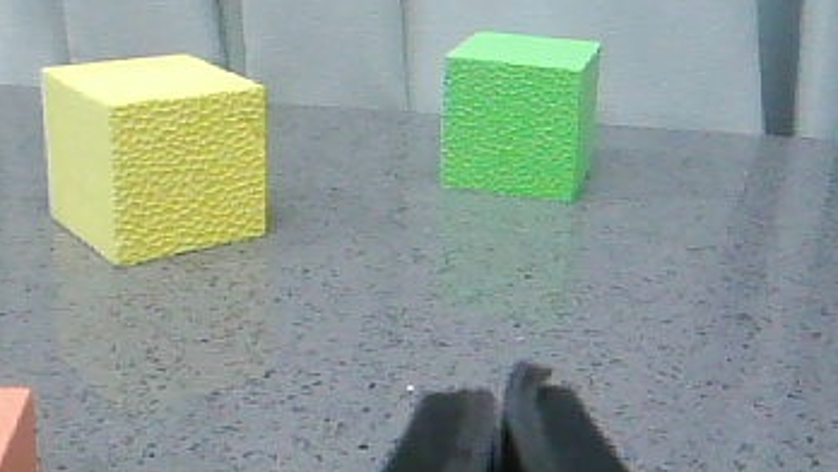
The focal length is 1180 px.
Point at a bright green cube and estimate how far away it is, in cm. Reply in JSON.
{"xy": [518, 126], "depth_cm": 50.8}
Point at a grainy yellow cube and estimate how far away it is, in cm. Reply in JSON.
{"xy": [152, 138], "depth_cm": 41.5}
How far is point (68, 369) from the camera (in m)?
0.348
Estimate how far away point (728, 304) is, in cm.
41.8
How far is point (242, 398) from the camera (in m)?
0.336
